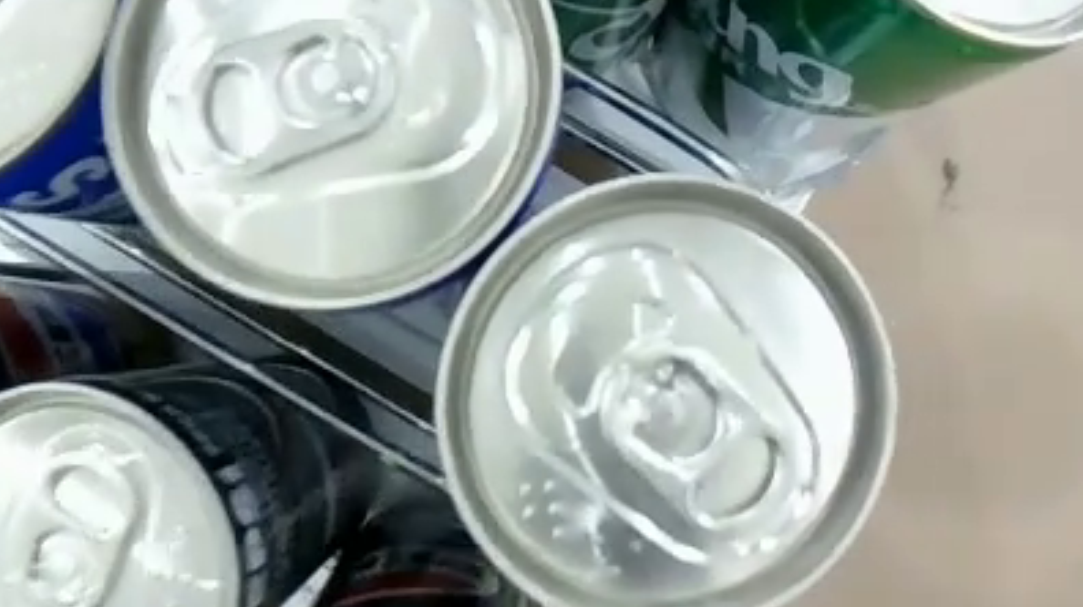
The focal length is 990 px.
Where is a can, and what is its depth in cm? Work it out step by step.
Pixel: (668, 378)
Endpoints: (504, 568), (829, 244)
Span in pixels = √((829 - 504)² + (568 - 244)²) = 459 px
True span ≈ 5.1 cm
Distance from the camera = focal length × true span / span in pixels = 990 × 5.1 / 459 = 11.0 cm
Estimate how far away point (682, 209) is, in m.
0.104
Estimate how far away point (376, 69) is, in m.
0.103
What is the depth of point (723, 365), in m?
0.105
